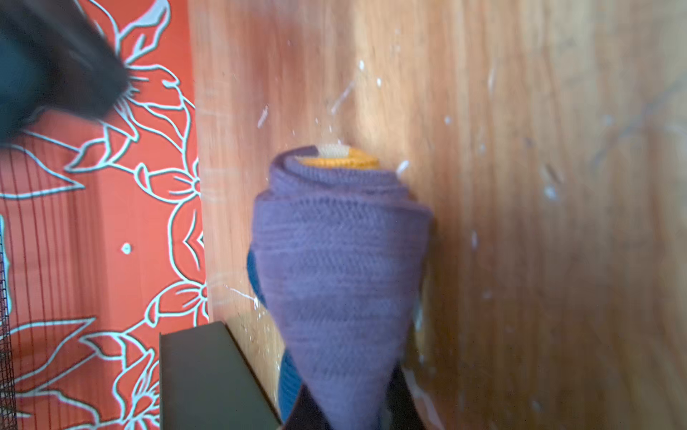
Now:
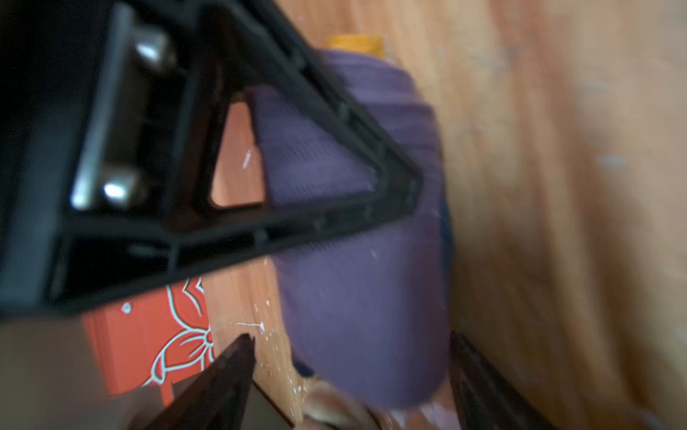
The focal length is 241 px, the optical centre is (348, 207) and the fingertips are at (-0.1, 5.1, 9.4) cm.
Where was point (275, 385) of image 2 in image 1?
[262, 362]
